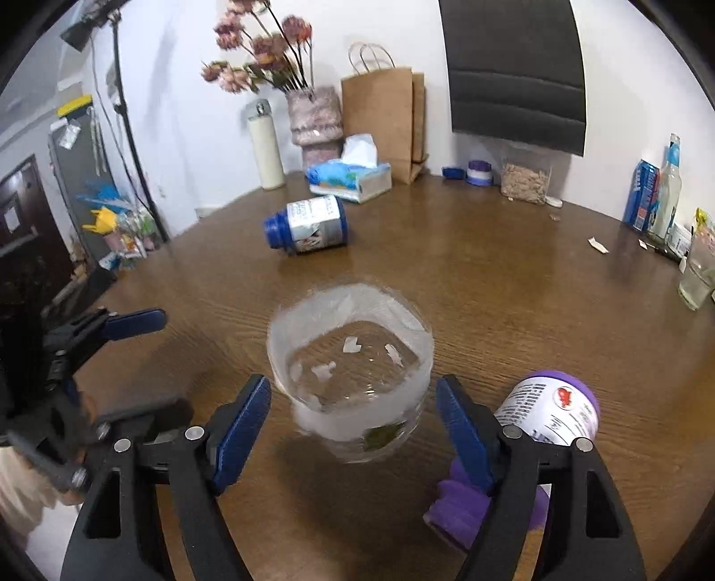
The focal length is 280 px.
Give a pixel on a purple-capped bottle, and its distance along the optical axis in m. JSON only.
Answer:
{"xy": [550, 416], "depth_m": 0.093}

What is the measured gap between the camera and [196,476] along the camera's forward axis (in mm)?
52

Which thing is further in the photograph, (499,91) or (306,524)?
(499,91)

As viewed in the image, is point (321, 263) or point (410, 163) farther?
point (410, 163)

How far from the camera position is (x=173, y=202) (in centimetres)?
128.6

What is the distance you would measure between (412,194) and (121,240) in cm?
208.9

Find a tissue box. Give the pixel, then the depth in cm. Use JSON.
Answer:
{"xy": [353, 177], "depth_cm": 43.5}

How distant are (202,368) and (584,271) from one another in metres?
0.449

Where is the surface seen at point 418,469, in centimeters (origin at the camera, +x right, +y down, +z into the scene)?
(4.0, 10.0, 14.1)

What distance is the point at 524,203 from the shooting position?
16.93 inches

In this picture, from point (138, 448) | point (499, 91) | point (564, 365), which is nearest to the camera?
point (138, 448)

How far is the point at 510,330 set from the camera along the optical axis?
0.213 m

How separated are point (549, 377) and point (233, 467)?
0.482ft

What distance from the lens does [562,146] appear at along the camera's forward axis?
0.985 ft

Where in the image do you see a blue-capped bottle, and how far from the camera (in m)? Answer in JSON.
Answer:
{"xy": [309, 224], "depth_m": 0.312}

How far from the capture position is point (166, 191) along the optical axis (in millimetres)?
1255

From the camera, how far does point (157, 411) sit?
9.7cm

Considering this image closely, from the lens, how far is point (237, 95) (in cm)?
66.9

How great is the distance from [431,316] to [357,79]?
581 mm

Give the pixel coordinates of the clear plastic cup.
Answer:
(351, 371)

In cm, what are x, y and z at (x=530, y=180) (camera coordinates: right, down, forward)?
(33.5, -23.4, 40.4)
